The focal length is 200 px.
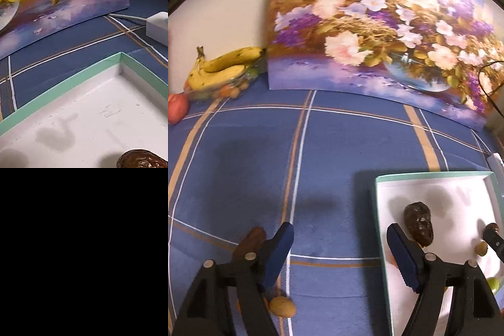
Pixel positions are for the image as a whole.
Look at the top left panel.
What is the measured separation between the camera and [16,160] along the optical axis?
0.602 ft

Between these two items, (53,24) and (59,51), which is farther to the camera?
(53,24)

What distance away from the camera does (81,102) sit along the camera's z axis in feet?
0.705

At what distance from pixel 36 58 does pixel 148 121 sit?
8.02 inches

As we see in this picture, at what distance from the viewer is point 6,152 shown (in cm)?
19.3

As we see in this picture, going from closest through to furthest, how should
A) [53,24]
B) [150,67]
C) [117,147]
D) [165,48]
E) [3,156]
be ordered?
[117,147] → [3,156] → [150,67] → [165,48] → [53,24]

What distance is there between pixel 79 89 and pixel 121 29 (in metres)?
0.161

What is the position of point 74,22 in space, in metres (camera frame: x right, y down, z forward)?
(-0.018, -0.118, 0.360)

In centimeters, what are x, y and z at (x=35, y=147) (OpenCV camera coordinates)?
(-5.1, 6.3, 18.8)

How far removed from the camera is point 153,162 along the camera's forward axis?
0.127 meters

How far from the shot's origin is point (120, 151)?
0.545 ft

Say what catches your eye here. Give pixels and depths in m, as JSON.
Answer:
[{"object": "tray", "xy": [49, 102], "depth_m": 0.205}]

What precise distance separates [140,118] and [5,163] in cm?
14.9

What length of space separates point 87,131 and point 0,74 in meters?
0.197

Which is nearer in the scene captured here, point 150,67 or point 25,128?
point 25,128

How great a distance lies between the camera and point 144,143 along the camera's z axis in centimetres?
16.6

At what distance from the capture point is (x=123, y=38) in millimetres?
303

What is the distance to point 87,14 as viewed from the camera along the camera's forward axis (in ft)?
1.182
